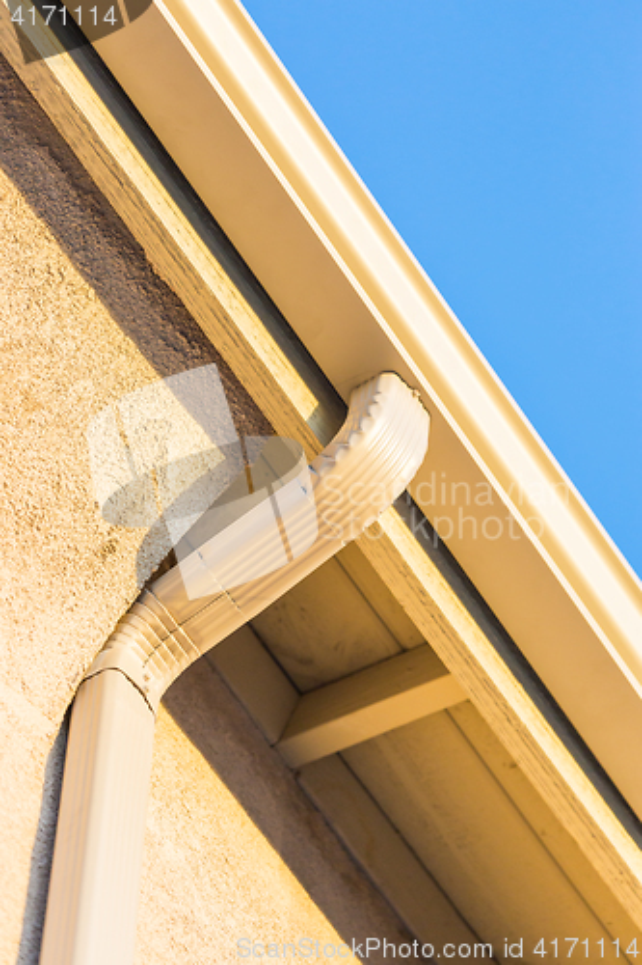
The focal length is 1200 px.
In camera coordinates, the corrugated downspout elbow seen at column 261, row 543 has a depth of 127 centimetres.
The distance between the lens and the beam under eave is 154 centimetres.
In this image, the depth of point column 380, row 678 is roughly 157 centimetres.
